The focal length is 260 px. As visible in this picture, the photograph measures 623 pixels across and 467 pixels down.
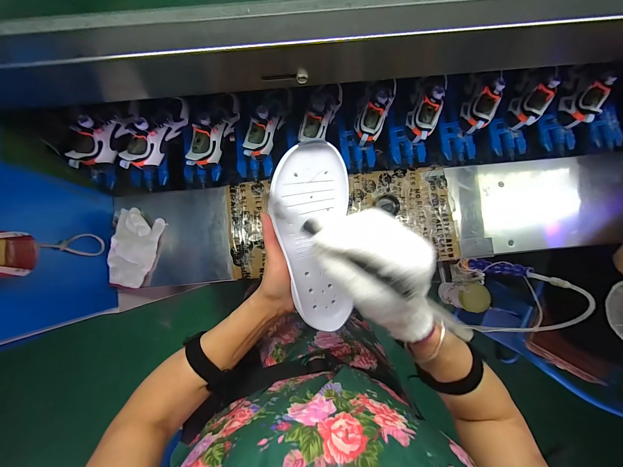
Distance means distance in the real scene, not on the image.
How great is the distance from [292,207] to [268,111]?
41.8 cm

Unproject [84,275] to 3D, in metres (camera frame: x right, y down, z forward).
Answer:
(-0.503, 0.092, 0.582)

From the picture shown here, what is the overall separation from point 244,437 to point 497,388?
0.302 m

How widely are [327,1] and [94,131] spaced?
0.609m

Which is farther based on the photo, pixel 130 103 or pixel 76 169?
pixel 130 103

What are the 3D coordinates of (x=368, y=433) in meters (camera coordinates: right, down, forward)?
(0.046, 0.162, 0.212)

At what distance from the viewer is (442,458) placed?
0.202 m

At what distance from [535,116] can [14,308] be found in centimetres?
120.2

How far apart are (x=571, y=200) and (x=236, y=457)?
1502 mm

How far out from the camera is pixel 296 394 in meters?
0.261

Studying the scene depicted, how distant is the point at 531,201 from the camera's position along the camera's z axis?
1.294m

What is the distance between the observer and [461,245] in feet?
2.157

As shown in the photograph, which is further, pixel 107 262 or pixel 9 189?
pixel 107 262

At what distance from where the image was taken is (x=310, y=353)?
0.378m

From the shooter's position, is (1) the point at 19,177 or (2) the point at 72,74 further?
(2) the point at 72,74

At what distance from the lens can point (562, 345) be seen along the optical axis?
36.17 inches

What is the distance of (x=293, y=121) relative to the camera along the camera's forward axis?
2.338 feet

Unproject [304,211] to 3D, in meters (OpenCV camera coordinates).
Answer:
(-0.008, -0.026, 0.306)

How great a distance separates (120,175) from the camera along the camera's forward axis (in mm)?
681

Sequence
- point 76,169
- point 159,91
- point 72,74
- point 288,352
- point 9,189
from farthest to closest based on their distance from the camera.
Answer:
point 159,91 > point 76,169 > point 72,74 > point 9,189 > point 288,352

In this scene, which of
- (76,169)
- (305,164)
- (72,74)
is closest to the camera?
(305,164)

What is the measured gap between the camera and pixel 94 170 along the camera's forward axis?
678 mm

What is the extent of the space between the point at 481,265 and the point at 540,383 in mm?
1086
